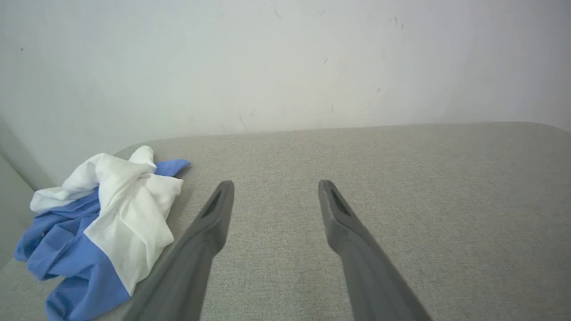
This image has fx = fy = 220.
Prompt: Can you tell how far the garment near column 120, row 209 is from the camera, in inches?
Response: Roughly 9.1 in.

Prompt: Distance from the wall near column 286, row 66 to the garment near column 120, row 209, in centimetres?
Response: 48.0 cm

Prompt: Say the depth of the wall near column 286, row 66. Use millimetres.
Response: Its depth is about 571 mm.

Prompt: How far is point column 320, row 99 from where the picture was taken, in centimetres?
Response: It's roughly 62.5 cm from the lens.

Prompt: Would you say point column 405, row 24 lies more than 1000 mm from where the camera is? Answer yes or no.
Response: no

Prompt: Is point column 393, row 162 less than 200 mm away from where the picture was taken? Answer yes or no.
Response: no

